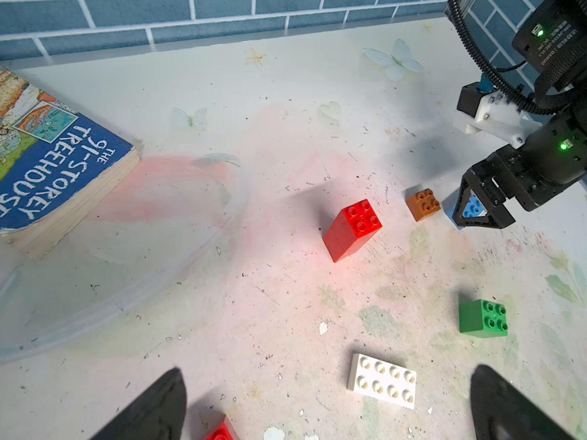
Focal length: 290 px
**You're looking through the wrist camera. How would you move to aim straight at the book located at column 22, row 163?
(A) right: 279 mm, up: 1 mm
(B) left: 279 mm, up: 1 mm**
B

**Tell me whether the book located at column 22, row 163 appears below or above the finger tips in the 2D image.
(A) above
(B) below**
A

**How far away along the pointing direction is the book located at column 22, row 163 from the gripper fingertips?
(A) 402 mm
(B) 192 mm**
B

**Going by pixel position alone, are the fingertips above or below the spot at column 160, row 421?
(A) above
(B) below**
A

